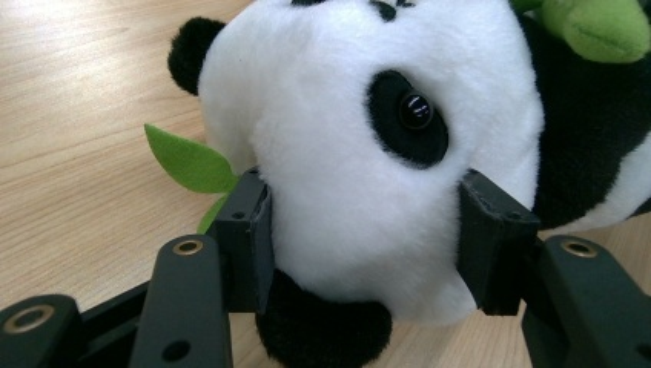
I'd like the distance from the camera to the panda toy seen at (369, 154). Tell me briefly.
The camera is 3.9 in from the panda toy seen at (369, 154).

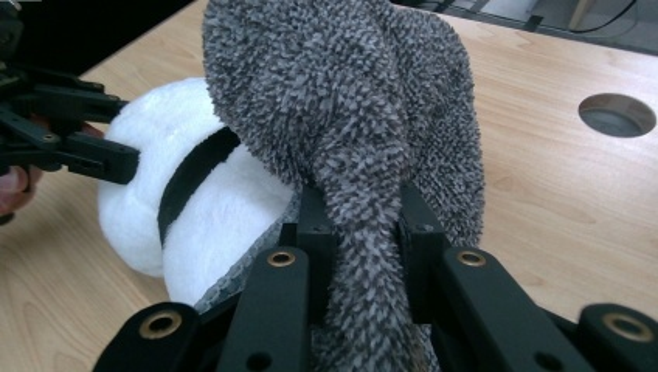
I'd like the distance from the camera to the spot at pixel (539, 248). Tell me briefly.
The camera is 8.4 in from the spot at pixel (539, 248).

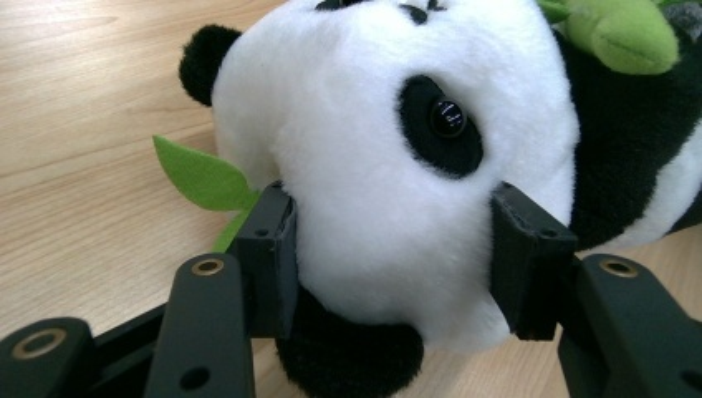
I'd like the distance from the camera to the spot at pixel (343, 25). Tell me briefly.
The camera is 3.9 in from the spot at pixel (343, 25).

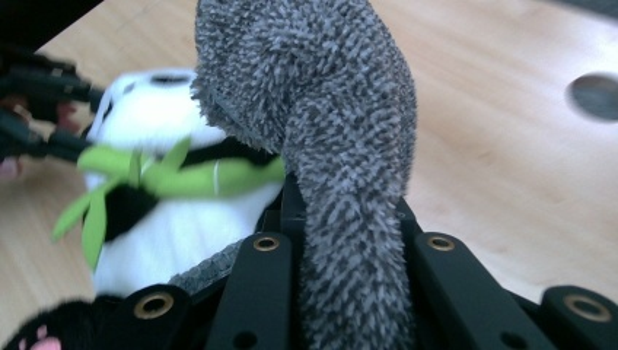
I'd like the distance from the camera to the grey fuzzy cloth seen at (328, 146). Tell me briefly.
The camera is 3.1 in from the grey fuzzy cloth seen at (328, 146).

